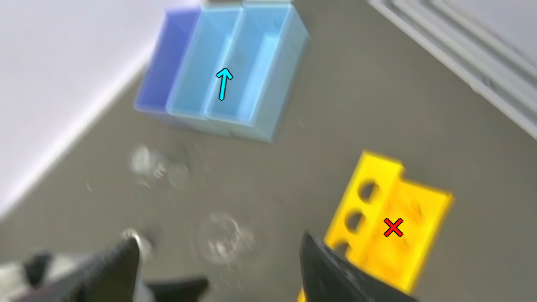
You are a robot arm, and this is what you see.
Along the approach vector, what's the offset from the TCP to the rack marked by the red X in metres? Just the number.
0.160
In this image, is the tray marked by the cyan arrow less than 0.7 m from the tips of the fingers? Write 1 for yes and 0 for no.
1
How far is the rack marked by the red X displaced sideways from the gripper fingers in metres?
right 0.178
